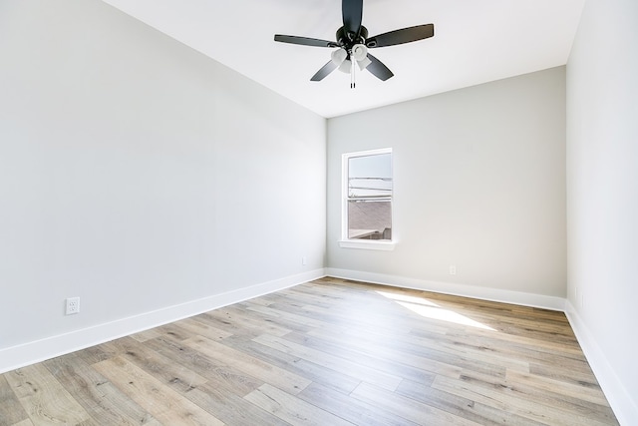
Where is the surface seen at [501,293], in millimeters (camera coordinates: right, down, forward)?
(2197, 970, 3406)

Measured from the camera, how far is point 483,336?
2.40 meters

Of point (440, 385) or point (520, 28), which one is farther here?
point (520, 28)

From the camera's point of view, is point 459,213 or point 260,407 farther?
point 459,213

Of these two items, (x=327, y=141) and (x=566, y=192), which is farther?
(x=327, y=141)

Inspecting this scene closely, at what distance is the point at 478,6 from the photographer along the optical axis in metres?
2.27

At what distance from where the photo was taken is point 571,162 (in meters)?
2.81

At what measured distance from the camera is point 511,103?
11.1 ft

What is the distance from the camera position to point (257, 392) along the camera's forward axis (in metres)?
1.63

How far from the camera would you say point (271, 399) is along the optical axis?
1.57m

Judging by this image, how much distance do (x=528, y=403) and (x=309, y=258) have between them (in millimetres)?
3279

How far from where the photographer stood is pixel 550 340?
232 cm

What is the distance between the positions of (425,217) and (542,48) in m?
2.17

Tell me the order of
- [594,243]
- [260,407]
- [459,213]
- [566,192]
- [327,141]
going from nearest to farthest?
[260,407] → [594,243] → [566,192] → [459,213] → [327,141]

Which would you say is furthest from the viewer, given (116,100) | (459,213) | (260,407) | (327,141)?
(327,141)

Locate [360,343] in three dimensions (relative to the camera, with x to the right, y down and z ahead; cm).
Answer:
(33, 104, 226)

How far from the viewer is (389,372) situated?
183 cm

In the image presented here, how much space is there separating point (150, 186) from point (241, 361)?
5.69ft

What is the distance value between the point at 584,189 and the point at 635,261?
50.0 inches

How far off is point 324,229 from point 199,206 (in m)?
2.35

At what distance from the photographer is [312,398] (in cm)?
158

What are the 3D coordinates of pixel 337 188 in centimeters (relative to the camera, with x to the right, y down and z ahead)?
(31, -43, 484)

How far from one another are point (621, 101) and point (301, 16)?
224cm
